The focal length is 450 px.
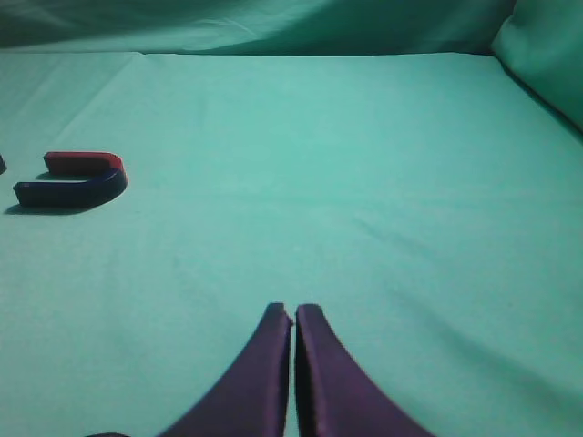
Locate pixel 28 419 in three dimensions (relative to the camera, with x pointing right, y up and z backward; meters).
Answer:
(-0.136, -0.112, -0.231)

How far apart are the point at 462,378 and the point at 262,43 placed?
55.8 centimetres

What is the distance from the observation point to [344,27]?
0.65 meters

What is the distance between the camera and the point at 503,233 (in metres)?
0.35

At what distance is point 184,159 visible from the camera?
0.44 metres

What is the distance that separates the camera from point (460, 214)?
0.37 meters

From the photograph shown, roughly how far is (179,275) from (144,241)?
49 millimetres

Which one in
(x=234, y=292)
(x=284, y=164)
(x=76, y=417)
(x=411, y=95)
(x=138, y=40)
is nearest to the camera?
(x=76, y=417)

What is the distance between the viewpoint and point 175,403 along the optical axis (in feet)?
0.78

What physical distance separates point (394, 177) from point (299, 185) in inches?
3.53

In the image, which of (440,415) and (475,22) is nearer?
(440,415)

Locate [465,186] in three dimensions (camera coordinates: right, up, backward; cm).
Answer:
(15.3, 1.4, -40.1)

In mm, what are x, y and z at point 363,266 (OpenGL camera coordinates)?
(50, -46, -320)

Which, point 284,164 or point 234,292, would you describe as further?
point 284,164

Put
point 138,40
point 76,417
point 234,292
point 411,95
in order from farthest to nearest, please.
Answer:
point 138,40, point 411,95, point 234,292, point 76,417

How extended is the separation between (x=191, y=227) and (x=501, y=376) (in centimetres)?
23.5

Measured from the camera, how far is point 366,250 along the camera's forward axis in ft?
1.09

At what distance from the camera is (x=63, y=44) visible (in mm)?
708

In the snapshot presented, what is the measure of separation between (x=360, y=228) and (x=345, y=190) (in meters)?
0.05

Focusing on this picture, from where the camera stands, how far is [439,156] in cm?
44.1

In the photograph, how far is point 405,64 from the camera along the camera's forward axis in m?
0.63

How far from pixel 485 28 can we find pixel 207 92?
1.313 ft

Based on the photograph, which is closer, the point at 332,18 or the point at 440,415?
the point at 440,415
